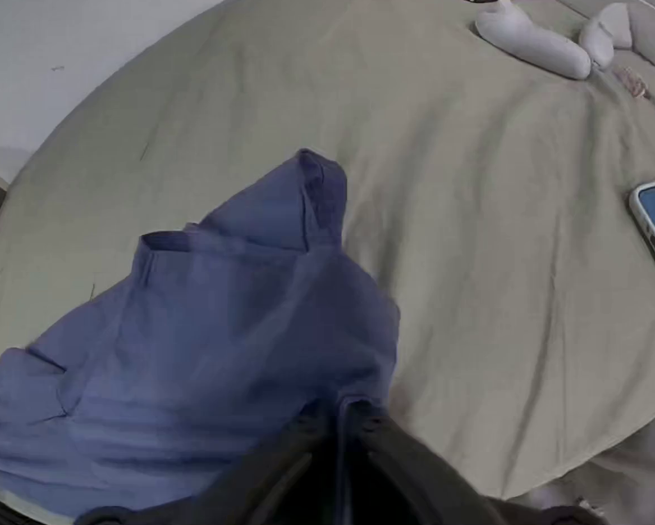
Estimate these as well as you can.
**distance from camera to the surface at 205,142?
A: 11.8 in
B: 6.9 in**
A

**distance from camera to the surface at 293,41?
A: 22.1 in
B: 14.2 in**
B

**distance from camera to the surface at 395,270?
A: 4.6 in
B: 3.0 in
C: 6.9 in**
C

